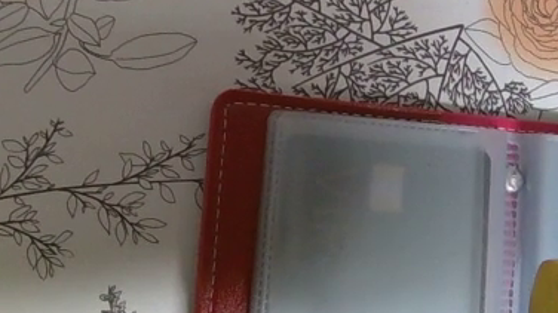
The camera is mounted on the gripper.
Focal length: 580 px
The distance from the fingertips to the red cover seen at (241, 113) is 5.0 centimeters.
